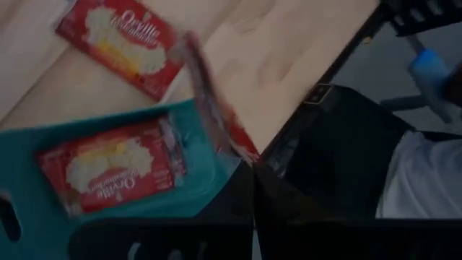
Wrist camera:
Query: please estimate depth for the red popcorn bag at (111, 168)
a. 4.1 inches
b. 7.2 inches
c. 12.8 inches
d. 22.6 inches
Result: c. 12.8 inches
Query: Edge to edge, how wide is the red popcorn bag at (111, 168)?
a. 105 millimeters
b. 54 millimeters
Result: a. 105 millimeters
